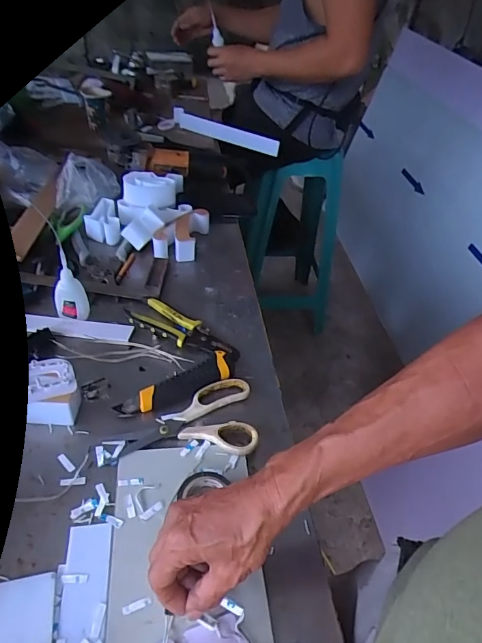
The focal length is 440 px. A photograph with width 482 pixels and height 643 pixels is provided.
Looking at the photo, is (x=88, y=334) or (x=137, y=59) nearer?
(x=88, y=334)

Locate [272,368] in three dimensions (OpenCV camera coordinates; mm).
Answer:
(43, 65, 611)

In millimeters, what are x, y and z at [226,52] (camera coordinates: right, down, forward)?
(-36, -655, 1085)

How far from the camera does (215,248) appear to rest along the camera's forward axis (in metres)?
0.82

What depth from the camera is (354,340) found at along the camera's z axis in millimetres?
1768

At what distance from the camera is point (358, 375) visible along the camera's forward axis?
1644mm

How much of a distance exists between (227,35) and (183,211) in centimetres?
94.9

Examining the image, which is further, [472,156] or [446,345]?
[472,156]

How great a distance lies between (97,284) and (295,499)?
48.0 centimetres

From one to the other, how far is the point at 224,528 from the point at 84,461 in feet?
0.70

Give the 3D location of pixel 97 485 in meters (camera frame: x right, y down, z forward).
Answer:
(-0.150, 0.172, 0.465)

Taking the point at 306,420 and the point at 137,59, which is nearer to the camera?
the point at 306,420

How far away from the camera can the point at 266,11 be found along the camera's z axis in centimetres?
124.2

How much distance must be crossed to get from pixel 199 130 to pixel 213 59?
0.17 m

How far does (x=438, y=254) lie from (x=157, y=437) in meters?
1.46

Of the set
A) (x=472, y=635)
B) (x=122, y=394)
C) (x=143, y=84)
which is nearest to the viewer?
(x=472, y=635)

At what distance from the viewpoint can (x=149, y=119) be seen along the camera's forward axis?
117.0 cm

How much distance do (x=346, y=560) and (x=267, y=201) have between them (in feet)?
3.69

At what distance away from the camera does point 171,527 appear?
352mm

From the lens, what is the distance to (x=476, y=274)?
1579 mm

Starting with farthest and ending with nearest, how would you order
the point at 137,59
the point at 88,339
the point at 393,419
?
the point at 137,59, the point at 88,339, the point at 393,419

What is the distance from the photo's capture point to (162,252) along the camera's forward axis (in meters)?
0.76

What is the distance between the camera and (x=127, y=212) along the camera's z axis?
0.83 m
